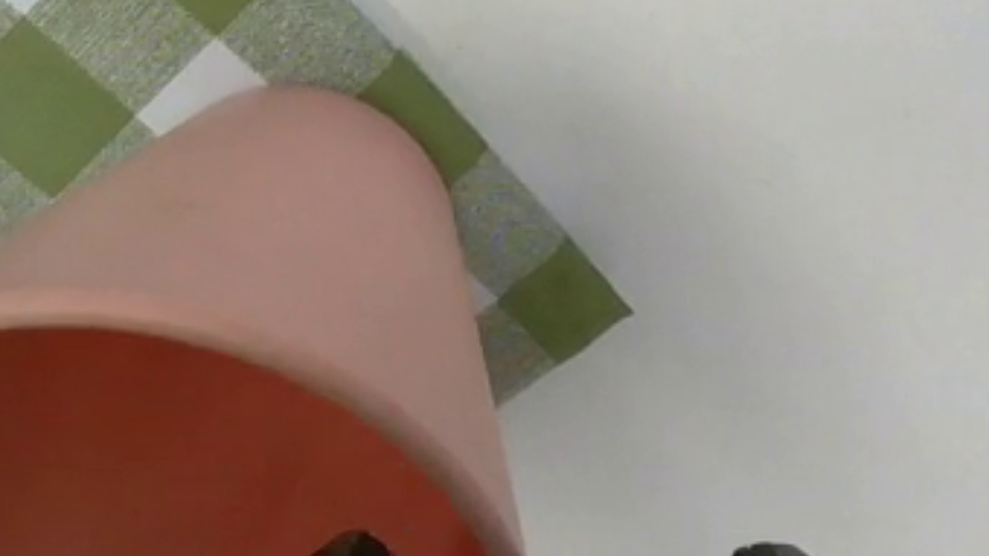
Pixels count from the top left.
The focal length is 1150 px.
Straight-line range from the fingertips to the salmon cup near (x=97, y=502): 8.0 centimeters.
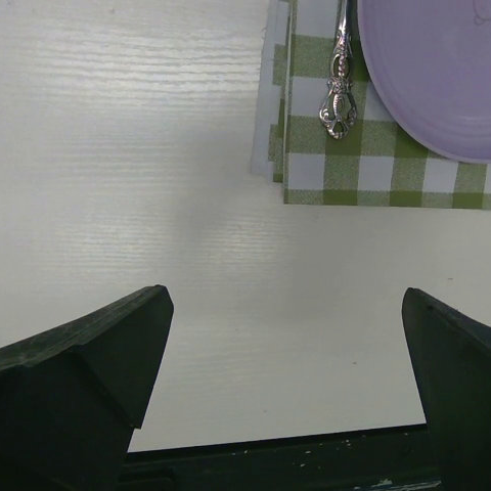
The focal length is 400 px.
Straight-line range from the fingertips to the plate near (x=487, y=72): 22.7 centimeters.
